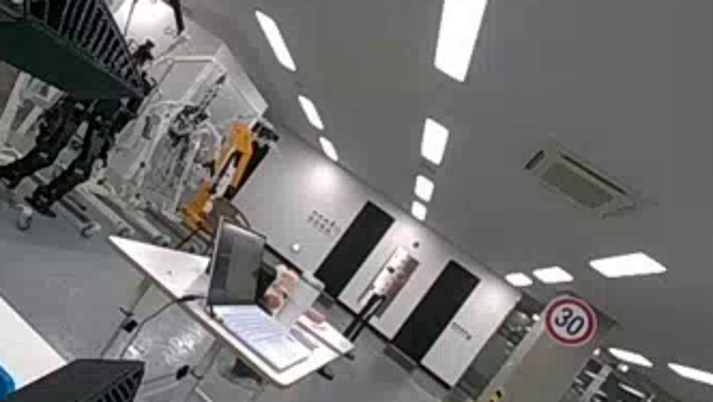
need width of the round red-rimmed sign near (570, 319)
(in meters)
Around 0.470 meters across.
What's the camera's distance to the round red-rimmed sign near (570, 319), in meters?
Looks like 4.376 meters.
